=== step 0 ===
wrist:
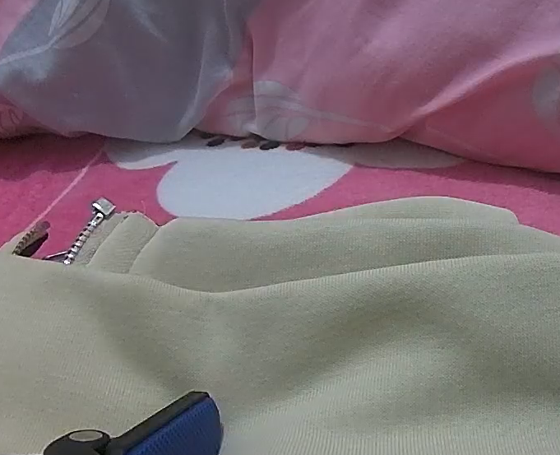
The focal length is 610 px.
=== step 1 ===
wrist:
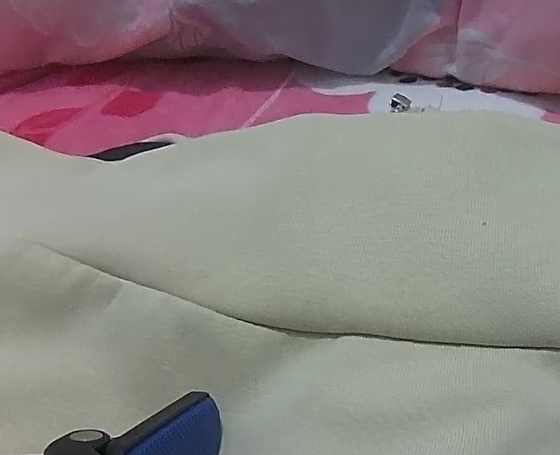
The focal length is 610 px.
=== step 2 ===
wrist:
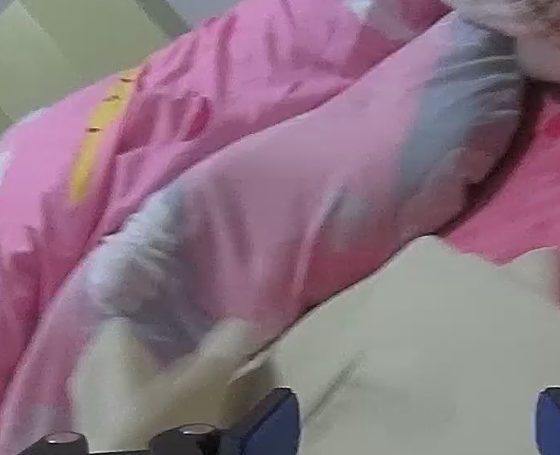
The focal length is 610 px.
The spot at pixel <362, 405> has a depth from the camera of 9.8 in.
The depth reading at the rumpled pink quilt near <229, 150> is 20.3 in.
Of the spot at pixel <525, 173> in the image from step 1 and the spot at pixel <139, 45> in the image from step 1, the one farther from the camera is the spot at pixel <139, 45> in the image from step 1.
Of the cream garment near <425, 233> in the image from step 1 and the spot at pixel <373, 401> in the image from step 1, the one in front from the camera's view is the spot at pixel <373, 401> in the image from step 1.
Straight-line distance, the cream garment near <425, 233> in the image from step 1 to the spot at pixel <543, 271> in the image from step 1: 1.3 in.
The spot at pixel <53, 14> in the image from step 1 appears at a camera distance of 16.6 in.
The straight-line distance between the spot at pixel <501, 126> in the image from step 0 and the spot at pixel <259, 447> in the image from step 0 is 7.3 in.
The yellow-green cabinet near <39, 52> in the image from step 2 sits 86.5 in from the camera.
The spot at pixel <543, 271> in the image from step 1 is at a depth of 5.9 in.
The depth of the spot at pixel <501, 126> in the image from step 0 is 10.0 in.
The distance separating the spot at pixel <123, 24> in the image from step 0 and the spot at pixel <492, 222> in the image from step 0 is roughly 9.8 in.
